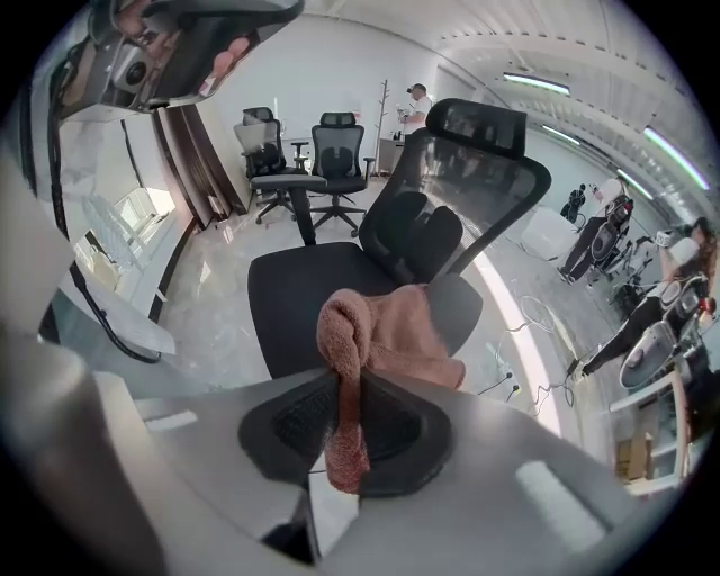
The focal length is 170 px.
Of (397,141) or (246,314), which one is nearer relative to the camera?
(246,314)

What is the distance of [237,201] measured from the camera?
167.3 cm

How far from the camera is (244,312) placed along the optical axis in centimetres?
97.6

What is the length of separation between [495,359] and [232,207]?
3060mm

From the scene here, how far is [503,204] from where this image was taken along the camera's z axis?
35.8 cm

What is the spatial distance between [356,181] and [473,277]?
51.93 inches

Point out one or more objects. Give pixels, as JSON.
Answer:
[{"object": "cloth", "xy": [383, 332]}]

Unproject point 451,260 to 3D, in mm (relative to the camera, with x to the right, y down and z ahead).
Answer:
(287, -70, 472)

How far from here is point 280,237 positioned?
4.916 ft

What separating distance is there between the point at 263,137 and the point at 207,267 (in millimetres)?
1497

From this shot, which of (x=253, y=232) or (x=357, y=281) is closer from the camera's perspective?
(x=357, y=281)

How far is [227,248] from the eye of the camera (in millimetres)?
1366

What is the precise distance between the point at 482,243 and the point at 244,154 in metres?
1.87

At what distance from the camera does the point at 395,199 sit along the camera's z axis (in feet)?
1.97

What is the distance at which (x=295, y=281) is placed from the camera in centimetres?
52.9

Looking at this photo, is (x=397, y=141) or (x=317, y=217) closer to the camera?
(x=317, y=217)

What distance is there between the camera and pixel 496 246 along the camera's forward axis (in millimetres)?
1742

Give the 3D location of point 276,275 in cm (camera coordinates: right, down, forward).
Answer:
(-26.5, -2.9, 53.0)
